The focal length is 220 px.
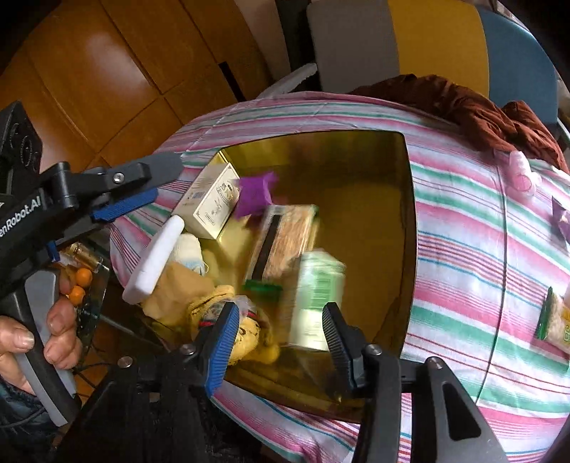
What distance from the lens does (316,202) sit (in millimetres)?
258

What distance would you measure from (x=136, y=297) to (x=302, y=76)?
0.954m

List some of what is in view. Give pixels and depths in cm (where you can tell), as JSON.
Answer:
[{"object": "green-and-white carton", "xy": [315, 296], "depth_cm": 16.4}, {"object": "green-edged snack packet", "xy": [554, 321]}, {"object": "white block", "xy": [155, 260], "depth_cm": 18.2}, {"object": "gold tin box", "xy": [410, 221], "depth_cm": 15.6}]

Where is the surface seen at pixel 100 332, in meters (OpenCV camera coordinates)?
(-0.890, 0.413, 0.756)

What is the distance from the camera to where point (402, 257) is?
7.32 inches

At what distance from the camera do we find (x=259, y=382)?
16.0cm

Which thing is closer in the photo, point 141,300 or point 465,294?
point 465,294

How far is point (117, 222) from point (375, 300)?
60.0 centimetres

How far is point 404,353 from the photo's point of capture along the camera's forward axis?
14.1 cm

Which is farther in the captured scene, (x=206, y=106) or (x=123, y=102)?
(x=206, y=106)

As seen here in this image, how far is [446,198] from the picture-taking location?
19.5cm

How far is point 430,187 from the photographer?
0.689 ft

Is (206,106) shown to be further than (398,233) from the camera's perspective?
Yes

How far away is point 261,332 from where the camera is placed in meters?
0.184

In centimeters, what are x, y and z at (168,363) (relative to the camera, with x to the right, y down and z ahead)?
(-4.1, 4.2, 6.5)

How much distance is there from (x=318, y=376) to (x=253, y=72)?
58.20 inches

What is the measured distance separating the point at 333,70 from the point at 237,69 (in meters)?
0.577

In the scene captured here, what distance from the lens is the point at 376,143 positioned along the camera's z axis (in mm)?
225
